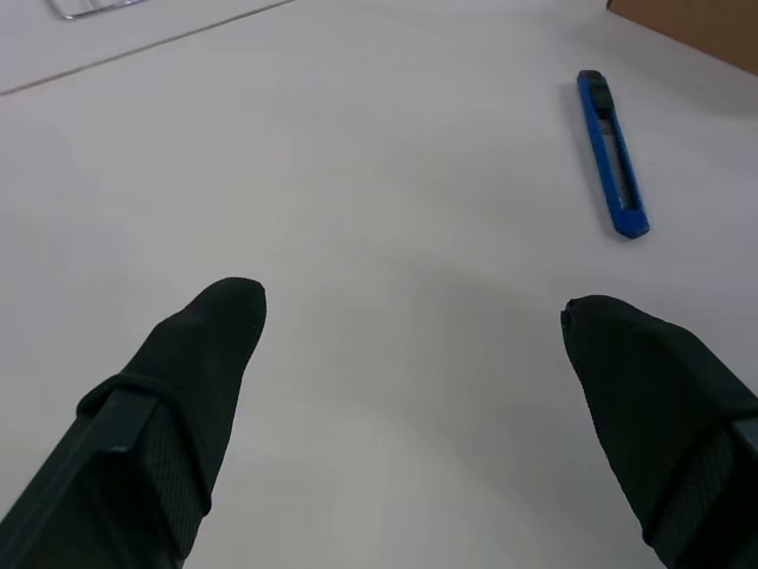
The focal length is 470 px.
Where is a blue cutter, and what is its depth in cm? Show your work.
Pixel: (614, 162)
Edges: (596, 158), (627, 149)
Size in pixels = √((627 − 596)² + (158 − 149)²) = 32 px
Actual size ≈ 1.7 cm
Distance from the camera = focal length × actual size / size in pixels = 470 × 1.7 / 32 = 25.0 cm
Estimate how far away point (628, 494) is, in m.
0.077
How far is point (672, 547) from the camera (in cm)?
6.6
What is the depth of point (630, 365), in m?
0.077
